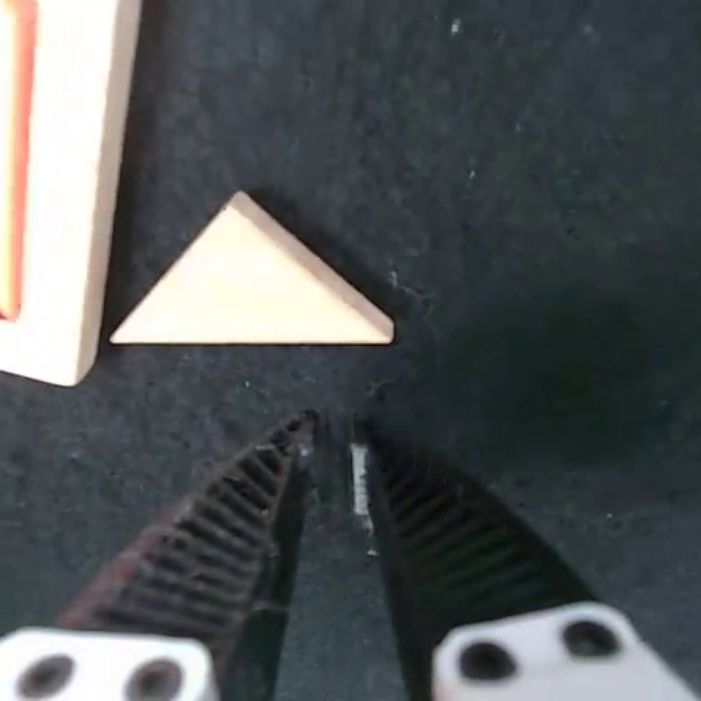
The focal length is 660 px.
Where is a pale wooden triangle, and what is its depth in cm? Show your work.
Position in the image: (253, 284)
Edges: (252, 199), (252, 343)
Size in pixels = 343 - 199 = 144 px
Physical size ≈ 2.5 cm
Distance = focal length · physical size / size in pixels = 660 · 2.5 / 144 = 11.5 cm
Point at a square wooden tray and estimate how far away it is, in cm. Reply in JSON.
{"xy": [78, 177], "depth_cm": 10.5}
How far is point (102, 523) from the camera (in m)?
0.146
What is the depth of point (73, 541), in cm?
14.8
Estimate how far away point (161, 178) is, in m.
0.109
